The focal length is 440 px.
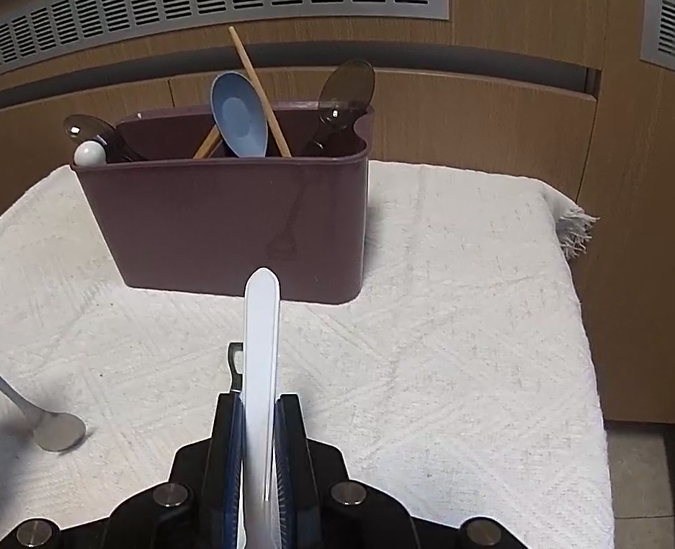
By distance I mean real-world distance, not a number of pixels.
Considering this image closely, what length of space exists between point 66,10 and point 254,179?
1.246 feet

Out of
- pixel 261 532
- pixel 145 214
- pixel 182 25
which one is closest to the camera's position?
pixel 261 532

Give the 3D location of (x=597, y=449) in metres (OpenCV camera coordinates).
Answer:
(0.149, 0.092, 0.203)

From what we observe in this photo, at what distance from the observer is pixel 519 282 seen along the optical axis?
302 millimetres

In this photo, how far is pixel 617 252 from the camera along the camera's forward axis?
1.481 feet

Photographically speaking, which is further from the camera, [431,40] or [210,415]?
[431,40]

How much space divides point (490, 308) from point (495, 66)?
237mm

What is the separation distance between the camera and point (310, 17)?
1.189ft

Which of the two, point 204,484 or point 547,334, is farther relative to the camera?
point 547,334

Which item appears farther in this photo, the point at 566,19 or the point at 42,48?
the point at 42,48

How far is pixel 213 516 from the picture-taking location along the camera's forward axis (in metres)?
0.070

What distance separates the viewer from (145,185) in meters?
0.241

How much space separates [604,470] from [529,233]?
0.203 m

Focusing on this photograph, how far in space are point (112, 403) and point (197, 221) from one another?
122mm

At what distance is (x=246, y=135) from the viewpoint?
10.85 inches

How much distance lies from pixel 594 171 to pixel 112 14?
0.531 metres

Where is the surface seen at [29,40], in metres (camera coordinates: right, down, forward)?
(-0.362, -0.300, 0.393)

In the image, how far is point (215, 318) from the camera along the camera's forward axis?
11.11 inches

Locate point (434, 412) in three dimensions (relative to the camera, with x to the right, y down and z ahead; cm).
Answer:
(5.4, 7.3, 22.8)

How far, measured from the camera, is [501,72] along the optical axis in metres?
0.371

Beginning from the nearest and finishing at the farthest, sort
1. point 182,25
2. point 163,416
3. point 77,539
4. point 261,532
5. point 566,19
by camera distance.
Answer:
point 77,539 → point 261,532 → point 163,416 → point 566,19 → point 182,25

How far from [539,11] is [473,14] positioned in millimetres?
63

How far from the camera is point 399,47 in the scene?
373mm
